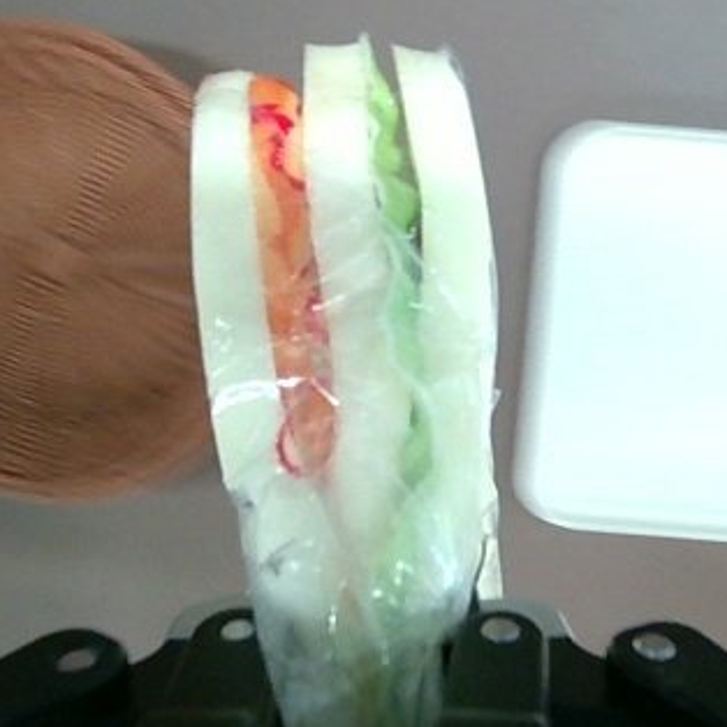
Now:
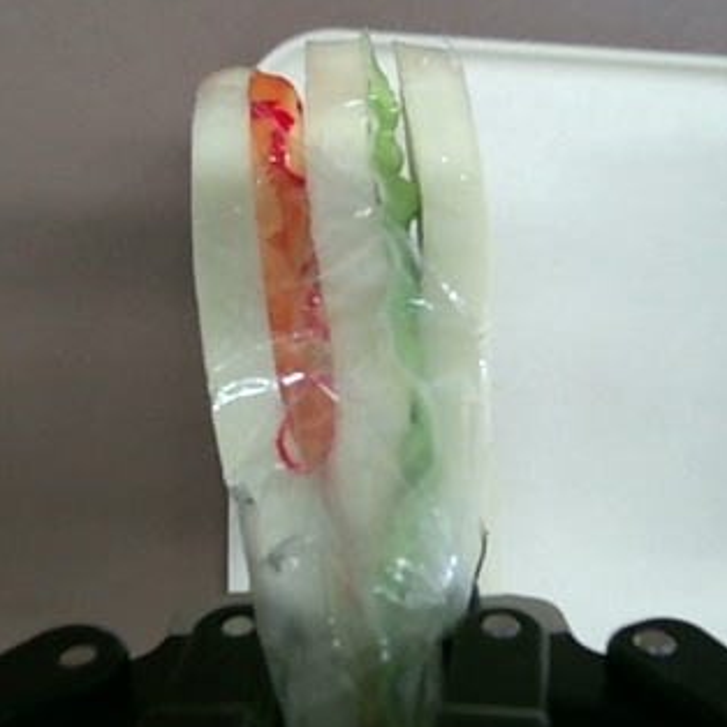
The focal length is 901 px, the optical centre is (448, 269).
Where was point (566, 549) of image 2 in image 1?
[721, 414]
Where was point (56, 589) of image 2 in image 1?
hidden
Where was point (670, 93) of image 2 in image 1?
out of view
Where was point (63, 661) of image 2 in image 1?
on the gripper
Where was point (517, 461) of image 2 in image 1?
[696, 361]
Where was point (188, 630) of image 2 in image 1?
on the gripper
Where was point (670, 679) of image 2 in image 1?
on the gripper
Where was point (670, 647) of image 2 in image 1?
on the gripper
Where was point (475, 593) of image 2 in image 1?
on the gripper
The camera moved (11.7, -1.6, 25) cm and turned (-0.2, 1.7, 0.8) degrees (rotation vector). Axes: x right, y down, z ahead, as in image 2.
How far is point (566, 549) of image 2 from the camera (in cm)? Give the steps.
Match in image 1: (721, 414)
Lens distortion: small
With the camera's turn undone = (721, 414) rotated by (0.2, -1.7, -0.8) degrees = (694, 406)
Shift in y = 406 - 549 = -143 px
Pixels from centre = 406 - 269 = 137 px
Depth = (focal length * move down - pixels from centre * move ahead) / shift = (901 * (-1.6) - 137 * 25) / (-143) = (-1441.6 - 3425) / (-143) = -4866.6 / (-143) = 34.0 cm
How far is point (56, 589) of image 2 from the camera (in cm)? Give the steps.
Match in image 1: hidden, so can't triangulate
Estimated depth ~ 34.8 cm
